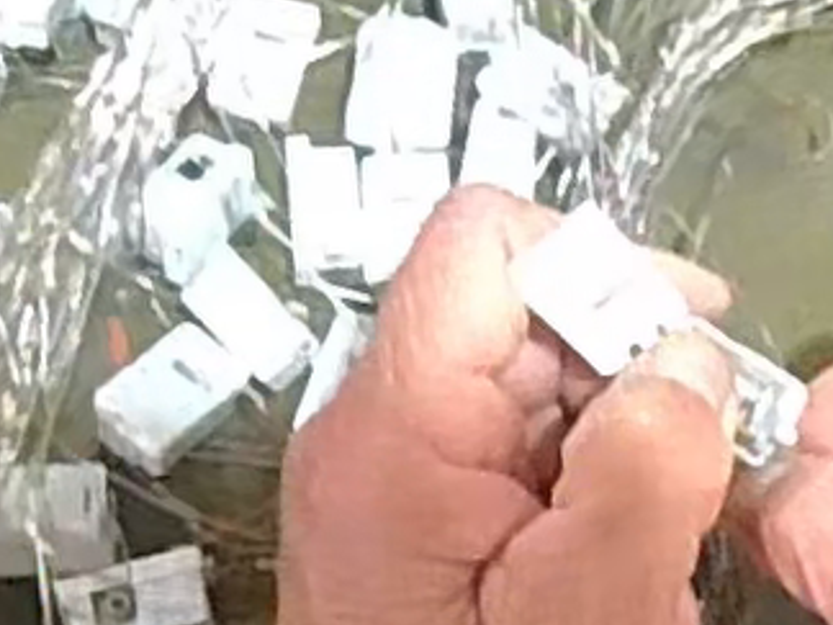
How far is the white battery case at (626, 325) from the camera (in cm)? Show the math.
Opposite edges: (538, 242), (790, 456)
Actual size ≈ 5.2 cm
Size in the image = √((790 − 538)² + (456 − 242)²) = 331 px
Focal length ≈ 1700 px
Depth = focal length × actual size ÷ size in the image = 1700 × 5.2 ÷ 331 = 26.7 cm
